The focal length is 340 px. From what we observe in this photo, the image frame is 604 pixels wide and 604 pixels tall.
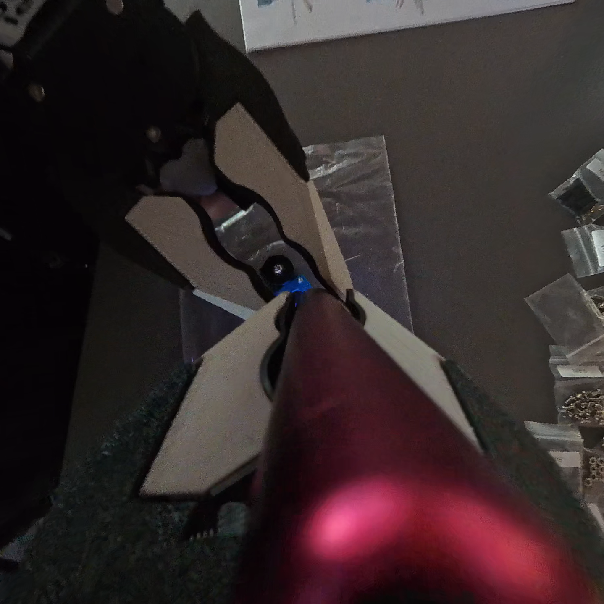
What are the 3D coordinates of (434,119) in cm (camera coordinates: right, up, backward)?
(11.1, 14.9, -28.7)

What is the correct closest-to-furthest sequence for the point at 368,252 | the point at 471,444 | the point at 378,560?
the point at 378,560 → the point at 471,444 → the point at 368,252

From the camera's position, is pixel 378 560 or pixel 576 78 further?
pixel 576 78

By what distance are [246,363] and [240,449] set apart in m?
0.028

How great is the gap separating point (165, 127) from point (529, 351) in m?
0.266

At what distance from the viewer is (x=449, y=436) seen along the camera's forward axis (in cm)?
6.7

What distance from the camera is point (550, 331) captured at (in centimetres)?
23.9

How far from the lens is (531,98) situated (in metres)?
0.284

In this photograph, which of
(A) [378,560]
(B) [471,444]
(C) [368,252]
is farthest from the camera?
(C) [368,252]

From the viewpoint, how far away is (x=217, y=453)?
69 mm

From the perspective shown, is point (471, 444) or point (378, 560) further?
point (471, 444)

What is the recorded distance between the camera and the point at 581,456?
216 mm

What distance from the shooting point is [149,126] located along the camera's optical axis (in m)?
0.144

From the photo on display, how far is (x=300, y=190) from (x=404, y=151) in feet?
0.575

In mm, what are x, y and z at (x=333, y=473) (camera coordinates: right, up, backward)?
(4, -22, -41)

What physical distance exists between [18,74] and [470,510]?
0.196m

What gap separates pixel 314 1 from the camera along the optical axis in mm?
320

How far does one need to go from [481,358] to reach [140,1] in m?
0.267

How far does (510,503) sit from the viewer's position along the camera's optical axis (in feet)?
0.165

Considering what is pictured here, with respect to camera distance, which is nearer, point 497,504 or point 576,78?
point 497,504

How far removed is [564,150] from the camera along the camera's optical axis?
271 millimetres

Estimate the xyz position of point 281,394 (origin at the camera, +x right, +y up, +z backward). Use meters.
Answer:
(-0.004, -0.019, -0.067)

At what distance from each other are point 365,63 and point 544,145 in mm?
164
